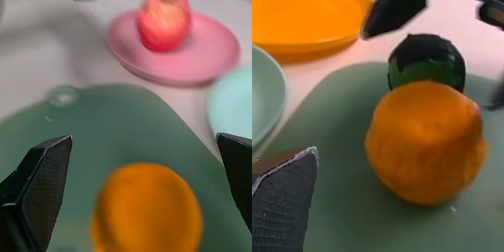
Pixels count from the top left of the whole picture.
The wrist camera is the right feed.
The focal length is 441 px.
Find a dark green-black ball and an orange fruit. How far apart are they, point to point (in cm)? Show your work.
Dark green-black ball: pixel (425, 62), depth ~ 29.8 cm
Orange fruit: pixel (425, 142), depth ~ 22.3 cm
Offset in the image plane ~ 5.1 cm
Depth offset = 29.8 - 22.3 = 7.5 cm
Total distance = sqrt(offset in the image plane**2 + depth offset**2) = sqrt(5.1**2 + 7.5**2) = 9.1 cm
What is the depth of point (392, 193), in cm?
25.9
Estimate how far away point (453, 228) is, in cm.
24.4
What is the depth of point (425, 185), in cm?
23.3
